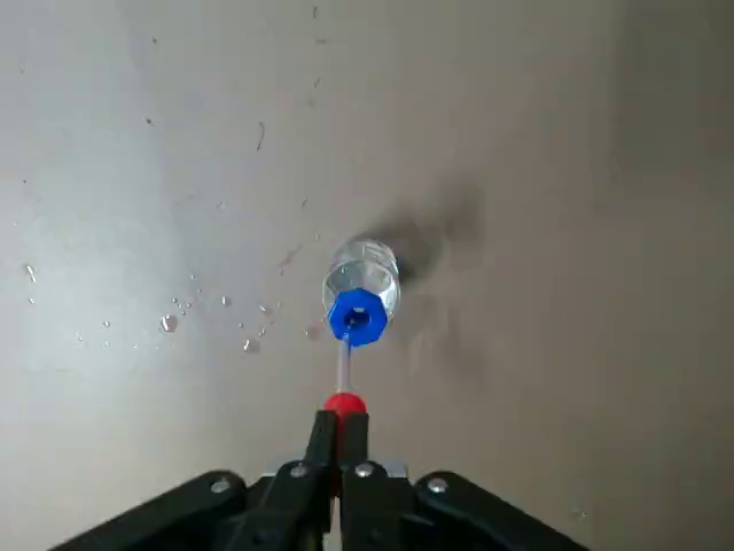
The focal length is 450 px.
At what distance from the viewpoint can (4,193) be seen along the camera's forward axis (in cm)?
35.3

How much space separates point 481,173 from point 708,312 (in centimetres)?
23.9

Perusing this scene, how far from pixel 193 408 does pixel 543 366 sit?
1.071ft

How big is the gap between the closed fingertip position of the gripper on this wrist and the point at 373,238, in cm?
22.5

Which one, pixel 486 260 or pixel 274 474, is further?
pixel 486 260

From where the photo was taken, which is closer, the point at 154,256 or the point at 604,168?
the point at 604,168

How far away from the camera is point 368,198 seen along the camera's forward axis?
35.3 cm

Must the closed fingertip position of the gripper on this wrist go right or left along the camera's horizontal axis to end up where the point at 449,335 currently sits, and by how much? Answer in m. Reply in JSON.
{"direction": "right", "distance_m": 0.079}

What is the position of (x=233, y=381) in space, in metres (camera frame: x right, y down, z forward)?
(-0.124, 0.096, 0.407)

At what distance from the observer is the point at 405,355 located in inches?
15.65

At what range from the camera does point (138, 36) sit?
317 mm

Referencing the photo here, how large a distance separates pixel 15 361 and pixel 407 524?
0.449m

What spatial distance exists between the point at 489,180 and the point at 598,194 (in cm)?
8.8

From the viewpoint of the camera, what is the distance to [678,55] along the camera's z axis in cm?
31.9

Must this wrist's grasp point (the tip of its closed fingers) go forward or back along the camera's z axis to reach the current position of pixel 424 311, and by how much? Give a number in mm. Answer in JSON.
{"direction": "forward", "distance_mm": 228}

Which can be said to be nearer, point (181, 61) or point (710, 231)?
point (181, 61)

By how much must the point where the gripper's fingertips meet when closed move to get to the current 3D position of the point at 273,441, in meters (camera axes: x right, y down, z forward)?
(-0.083, 0.104, 0.273)

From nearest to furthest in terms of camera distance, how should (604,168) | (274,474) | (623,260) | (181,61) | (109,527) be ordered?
1. (109,527)
2. (274,474)
3. (181,61)
4. (604,168)
5. (623,260)

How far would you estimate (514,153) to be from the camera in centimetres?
34.1

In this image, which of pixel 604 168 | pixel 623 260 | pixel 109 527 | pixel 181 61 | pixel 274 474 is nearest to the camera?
pixel 109 527

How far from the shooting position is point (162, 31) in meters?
0.315

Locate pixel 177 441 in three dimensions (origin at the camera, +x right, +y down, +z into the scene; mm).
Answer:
(-186, 159, 429)

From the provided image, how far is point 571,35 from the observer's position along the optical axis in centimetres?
31.4

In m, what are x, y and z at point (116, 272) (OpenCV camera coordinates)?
(-0.214, -0.004, 0.374)

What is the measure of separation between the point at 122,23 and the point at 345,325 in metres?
0.269

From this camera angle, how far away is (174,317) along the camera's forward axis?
387mm

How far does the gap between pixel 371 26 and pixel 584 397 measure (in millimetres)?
365
